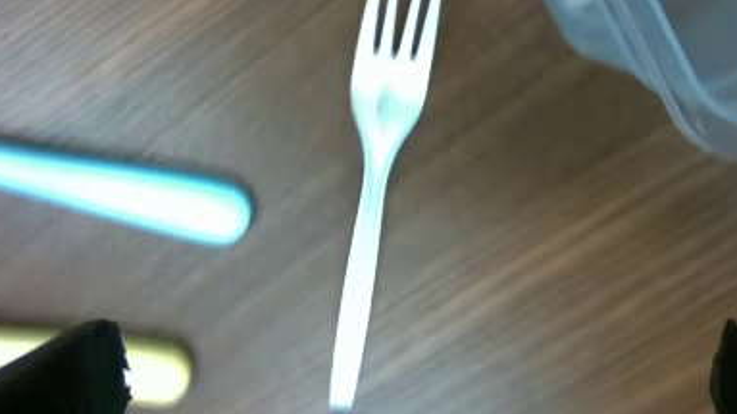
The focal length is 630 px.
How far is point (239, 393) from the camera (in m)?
0.241
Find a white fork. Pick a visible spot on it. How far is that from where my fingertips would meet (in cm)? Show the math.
Where the fingertips would meet: at (414, 352), depth: about 9.5 cm
White fork: at (391, 74), depth: about 21.6 cm
Forward = object depth - fingertip depth = 21.6 - 9.5 = 12.1 cm
Right of the fingertips: about -0.9 cm
Down from the fingertips: about -5.3 cm
Total distance = sqrt(forward^2 + right^2 + down^2) = sqrt(12.1^2 + (-0.9)^2 + (-5.3)^2) = 13.2 cm
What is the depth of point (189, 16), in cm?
21.2
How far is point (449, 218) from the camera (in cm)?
23.2
